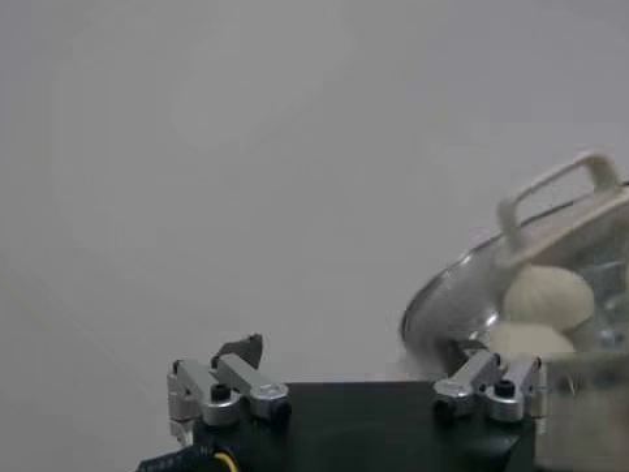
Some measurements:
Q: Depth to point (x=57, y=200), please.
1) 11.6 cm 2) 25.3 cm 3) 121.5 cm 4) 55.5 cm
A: 4
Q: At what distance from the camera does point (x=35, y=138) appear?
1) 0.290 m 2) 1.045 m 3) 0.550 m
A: 3
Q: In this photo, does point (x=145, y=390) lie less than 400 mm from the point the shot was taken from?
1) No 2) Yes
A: 1
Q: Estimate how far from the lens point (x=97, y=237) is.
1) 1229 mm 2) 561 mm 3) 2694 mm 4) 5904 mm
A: 2
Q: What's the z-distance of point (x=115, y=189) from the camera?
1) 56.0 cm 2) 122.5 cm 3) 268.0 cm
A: 1
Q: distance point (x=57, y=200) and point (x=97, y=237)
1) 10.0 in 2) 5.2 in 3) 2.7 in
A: 3
